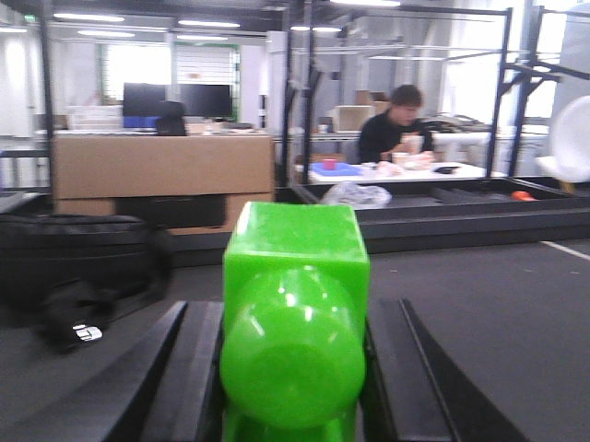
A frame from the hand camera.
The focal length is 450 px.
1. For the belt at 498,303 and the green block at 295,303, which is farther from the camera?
Farther: the belt
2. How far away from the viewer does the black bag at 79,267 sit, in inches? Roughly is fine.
Close to 30 in.
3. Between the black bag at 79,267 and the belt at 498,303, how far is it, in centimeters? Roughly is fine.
About 74 cm, straight-line.
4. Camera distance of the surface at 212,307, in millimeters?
That's 109 mm.
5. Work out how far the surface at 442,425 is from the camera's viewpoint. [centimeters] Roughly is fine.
Roughly 7 cm from the viewpoint.
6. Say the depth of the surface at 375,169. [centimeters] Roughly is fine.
Roughly 238 cm.
